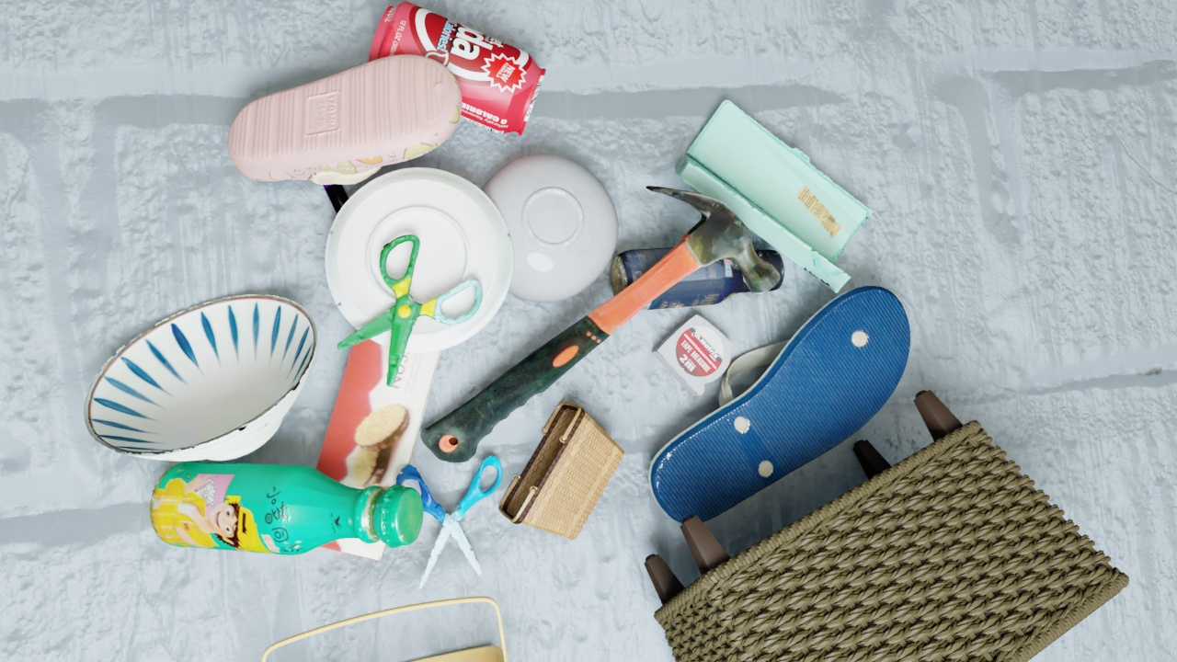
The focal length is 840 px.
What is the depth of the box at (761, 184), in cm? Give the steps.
Edges: (684, 156), (850, 277)
True size across the line of sight ≈ 19.4 cm
Size in the image = √((850 - 684)² + (277 - 156)²) = 205 px
Depth = focal length × true size / size in the image = 840 × 19.4 / 205 = 79.5 cm
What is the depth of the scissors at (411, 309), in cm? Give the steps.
Edges: (418, 238), (340, 348)
True size across the line of sight ≈ 11.0 cm
Size in the image = √((418 - 340)² + (348 - 238)²) = 135 px
Depth = focal length × true size / size in the image = 840 × 11.0 / 135 = 68.4 cm
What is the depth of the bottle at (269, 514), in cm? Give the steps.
Edges: (150, 502), (422, 517)
True size across the line of sight ≈ 20.9 cm
Size in the image = √((422 - 150)² + (517 - 502)²) = 272 px
Depth = focal length × true size / size in the image = 840 × 20.9 / 272 = 64.5 cm
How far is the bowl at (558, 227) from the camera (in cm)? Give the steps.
Edges: (550, 155), (550, 302)
True size across the line of sight ≈ 13.1 cm
Size in the image = 302 - 155 = 147 px
Depth = focal length × true size / size in the image = 840 × 13.1 / 147 = 74.9 cm
